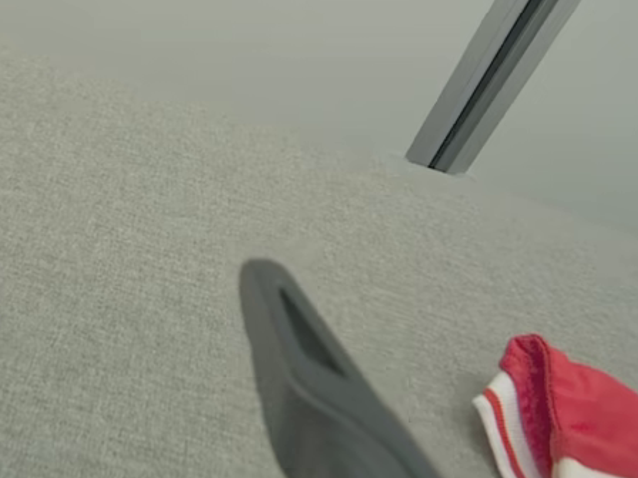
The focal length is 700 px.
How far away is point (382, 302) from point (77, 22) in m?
0.510

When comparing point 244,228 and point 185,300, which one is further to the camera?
point 244,228

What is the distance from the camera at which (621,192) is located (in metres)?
0.837

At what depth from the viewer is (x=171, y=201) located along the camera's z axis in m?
0.303

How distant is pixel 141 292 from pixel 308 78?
51.1cm

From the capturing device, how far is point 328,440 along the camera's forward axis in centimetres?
7.9

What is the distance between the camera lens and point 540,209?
0.463 meters

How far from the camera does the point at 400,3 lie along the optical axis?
689 mm

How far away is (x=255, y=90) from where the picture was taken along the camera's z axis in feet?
2.365

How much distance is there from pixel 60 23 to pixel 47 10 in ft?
0.058

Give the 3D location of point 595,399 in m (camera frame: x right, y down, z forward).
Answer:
(0.088, 0.052, 0.256)

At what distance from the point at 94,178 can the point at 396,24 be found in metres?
0.474

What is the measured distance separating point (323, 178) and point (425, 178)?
0.079 m

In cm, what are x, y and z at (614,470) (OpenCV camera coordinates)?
(9.1, 7.4, 25.1)

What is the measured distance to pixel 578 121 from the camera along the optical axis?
2.577 ft

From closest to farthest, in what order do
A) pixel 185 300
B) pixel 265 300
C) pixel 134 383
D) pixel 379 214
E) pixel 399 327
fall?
1. pixel 265 300
2. pixel 134 383
3. pixel 185 300
4. pixel 399 327
5. pixel 379 214

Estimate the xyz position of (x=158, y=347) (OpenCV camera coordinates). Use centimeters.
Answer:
(-5.3, 3.6, 22.9)

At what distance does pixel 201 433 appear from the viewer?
0.209 metres

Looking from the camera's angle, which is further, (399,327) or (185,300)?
(399,327)

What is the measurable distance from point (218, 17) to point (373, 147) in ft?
0.705

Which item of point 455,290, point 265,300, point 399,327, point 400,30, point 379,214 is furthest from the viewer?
point 400,30

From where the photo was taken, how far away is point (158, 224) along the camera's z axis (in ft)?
0.937

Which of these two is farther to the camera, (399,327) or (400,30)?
(400,30)
